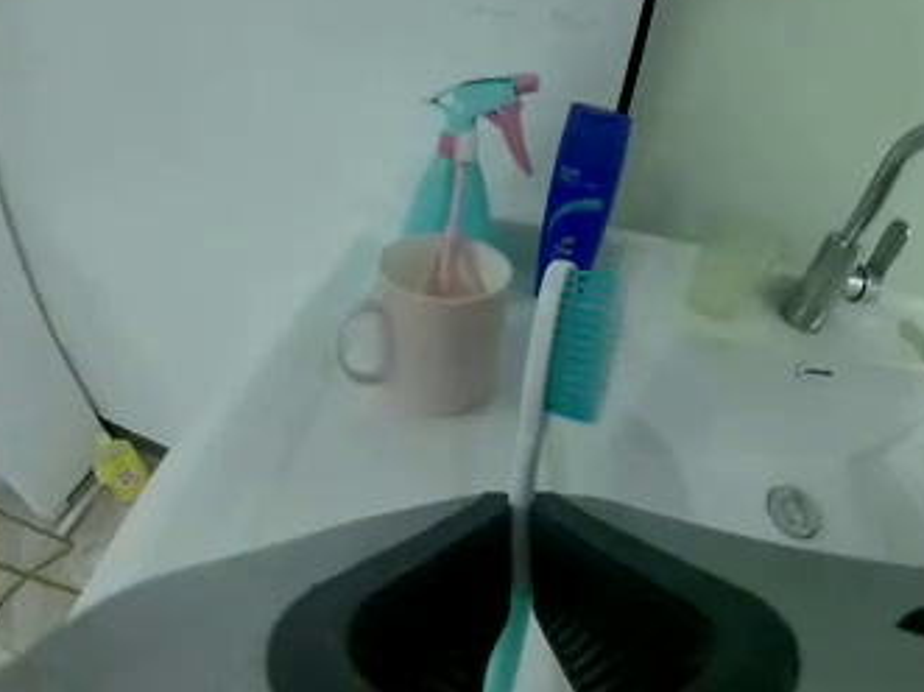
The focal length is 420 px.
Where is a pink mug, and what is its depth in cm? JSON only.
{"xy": [439, 361], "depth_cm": 23.8}
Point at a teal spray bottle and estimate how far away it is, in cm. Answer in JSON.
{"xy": [470, 101], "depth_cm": 28.9}
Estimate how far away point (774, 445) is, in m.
0.42
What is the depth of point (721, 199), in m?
0.57
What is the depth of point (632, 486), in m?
0.37
